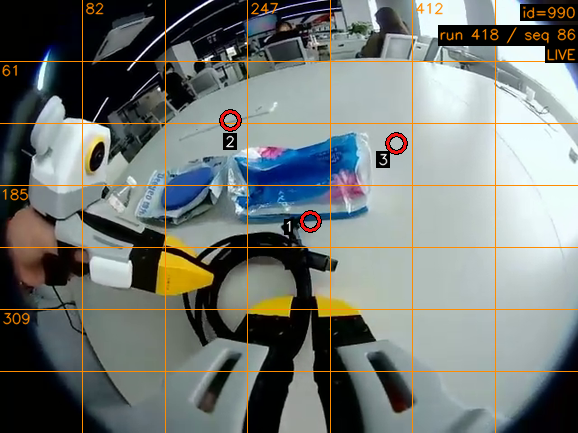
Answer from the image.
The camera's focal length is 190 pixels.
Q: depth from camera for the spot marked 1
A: About 17.1 cm
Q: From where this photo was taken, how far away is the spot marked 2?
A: About 39.9 cm
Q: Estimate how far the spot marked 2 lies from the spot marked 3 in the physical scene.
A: About 36.8 cm
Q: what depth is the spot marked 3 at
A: About 21.1 cm
